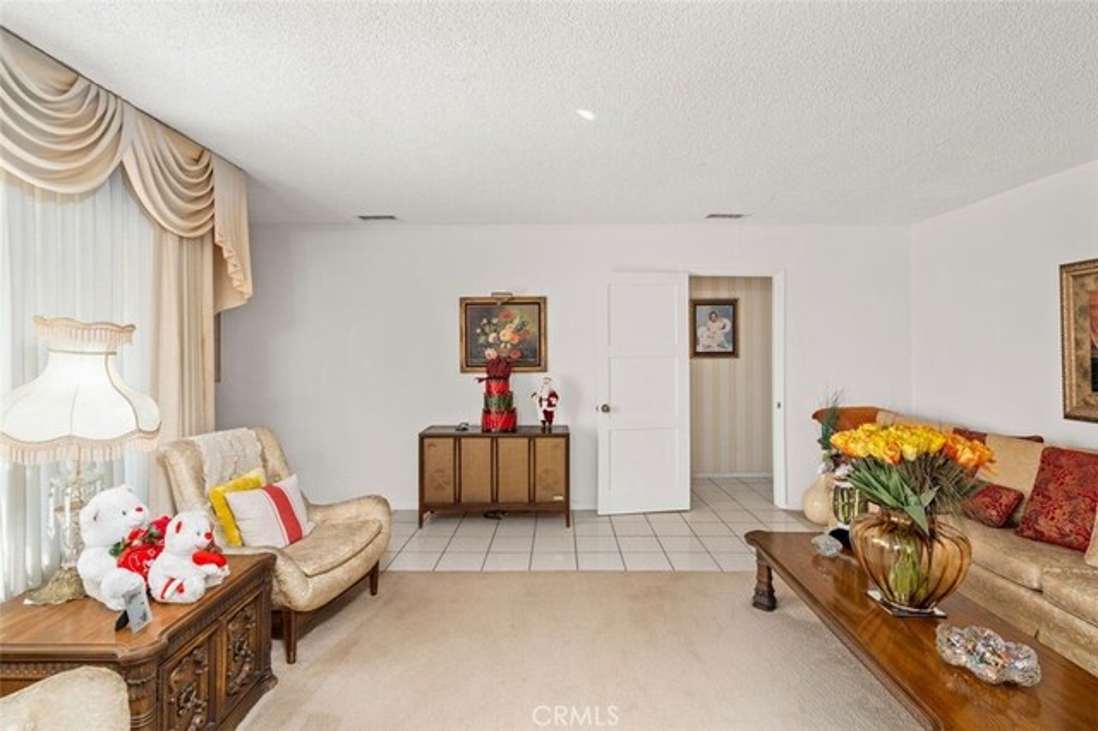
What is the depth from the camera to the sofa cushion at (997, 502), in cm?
285.9
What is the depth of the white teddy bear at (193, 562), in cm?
184.6
